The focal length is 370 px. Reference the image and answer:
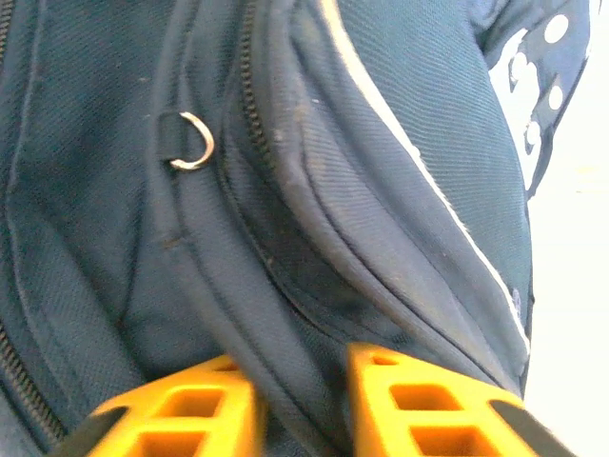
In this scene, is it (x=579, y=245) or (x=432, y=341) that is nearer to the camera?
(x=432, y=341)

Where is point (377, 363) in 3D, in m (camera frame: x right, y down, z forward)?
(0.017, 0.029, 0.081)

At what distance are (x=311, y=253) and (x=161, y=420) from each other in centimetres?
4.3

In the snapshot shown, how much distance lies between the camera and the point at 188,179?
0.247 feet

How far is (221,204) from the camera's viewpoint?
7.7 centimetres

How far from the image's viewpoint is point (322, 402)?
0.076 metres

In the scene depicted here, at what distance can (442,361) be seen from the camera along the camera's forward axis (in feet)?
0.311

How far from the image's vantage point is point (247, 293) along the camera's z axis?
0.075m

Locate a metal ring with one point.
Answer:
[192,143]

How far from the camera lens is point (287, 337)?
76mm

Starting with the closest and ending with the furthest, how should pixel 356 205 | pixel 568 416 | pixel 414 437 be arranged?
pixel 414 437
pixel 356 205
pixel 568 416

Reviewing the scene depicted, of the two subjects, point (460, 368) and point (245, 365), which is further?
point (460, 368)

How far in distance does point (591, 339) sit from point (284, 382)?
70.7cm

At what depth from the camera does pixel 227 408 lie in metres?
0.064

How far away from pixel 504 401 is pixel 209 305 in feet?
0.183

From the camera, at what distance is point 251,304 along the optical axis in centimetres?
7.5

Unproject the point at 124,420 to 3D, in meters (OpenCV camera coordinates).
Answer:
(-0.029, 0.031, 0.061)

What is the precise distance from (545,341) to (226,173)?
0.721 m
